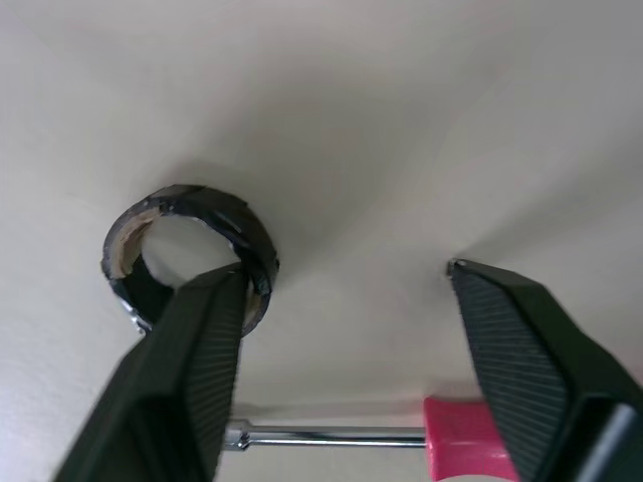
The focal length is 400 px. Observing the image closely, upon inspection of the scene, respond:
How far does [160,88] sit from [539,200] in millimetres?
94

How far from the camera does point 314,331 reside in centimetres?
11.5

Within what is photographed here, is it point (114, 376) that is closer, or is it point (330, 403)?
point (114, 376)

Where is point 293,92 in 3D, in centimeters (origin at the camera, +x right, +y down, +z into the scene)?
(-0.6, -3.4, 8.9)

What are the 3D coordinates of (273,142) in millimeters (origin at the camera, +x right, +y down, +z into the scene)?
(-11, -24, 94)

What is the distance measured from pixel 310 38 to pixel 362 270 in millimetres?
57

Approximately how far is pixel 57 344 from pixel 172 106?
8.6cm

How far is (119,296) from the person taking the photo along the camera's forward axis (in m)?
0.097

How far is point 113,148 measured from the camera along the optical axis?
9.7 cm

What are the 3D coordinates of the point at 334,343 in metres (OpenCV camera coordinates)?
(0.005, 0.030, 0.116)

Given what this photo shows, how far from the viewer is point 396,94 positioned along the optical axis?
0.088m

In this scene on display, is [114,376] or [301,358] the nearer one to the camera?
[114,376]

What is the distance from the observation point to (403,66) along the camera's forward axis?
0.085 metres

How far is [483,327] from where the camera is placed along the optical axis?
0.286 ft

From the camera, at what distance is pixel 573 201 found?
0.309 ft

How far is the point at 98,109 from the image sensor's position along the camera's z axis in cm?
9.3

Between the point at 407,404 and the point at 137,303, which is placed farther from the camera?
the point at 407,404

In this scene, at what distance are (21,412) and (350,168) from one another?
14.4cm

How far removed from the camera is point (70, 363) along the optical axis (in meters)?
0.126

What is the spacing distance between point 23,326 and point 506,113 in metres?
0.149

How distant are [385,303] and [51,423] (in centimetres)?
12.6

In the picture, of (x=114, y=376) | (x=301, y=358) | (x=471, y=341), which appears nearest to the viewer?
(x=114, y=376)

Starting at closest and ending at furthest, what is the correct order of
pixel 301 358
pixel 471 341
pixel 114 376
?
pixel 114 376
pixel 471 341
pixel 301 358
